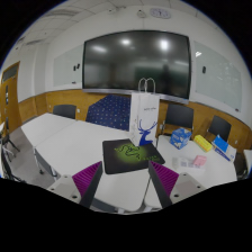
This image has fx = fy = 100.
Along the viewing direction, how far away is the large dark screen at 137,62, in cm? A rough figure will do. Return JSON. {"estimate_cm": 125}
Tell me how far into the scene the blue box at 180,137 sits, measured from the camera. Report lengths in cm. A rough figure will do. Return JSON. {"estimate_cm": 51}
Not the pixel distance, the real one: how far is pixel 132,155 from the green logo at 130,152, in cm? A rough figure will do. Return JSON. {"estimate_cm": 3}
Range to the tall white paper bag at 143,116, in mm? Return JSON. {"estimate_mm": 487}
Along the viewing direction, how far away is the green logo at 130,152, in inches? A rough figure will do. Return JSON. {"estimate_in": 20}
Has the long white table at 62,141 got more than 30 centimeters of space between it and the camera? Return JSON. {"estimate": true}
